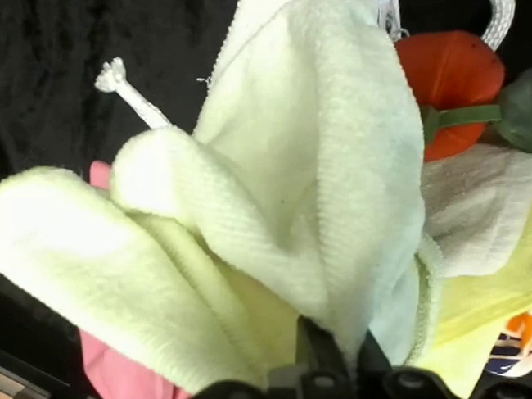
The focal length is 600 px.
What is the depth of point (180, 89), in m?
0.442
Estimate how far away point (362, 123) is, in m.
0.161
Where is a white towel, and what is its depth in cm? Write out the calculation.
Position in the image: (252, 228)
Edges: (99, 338), (420, 132)
Size in pixels = sqrt((420 - 99)^2 + (338 - 132)^2) = 381 px
True size: about 10.4 cm
Depth = focal length * true size / size in pixels = 600 * 10.4 / 381 = 16.4 cm
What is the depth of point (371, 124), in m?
0.161
